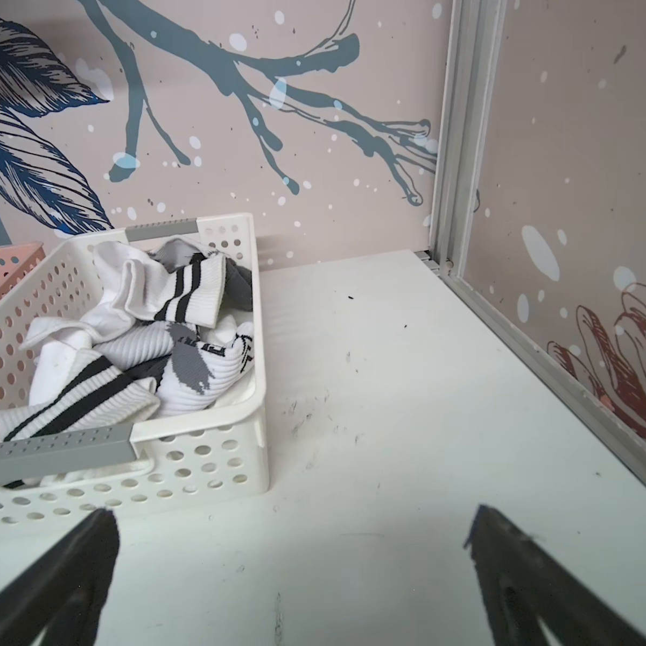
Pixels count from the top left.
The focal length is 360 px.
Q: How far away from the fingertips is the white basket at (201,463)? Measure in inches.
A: 4.1 in
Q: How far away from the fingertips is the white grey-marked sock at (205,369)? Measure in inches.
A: 6.2 in
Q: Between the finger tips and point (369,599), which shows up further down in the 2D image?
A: point (369,599)
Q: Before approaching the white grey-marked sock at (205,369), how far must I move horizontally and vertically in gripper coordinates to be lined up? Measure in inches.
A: left 2.3 in; down 1.9 in
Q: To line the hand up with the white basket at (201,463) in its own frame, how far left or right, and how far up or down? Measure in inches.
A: left 1.9 in; down 2.2 in
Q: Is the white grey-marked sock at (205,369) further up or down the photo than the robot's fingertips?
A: up
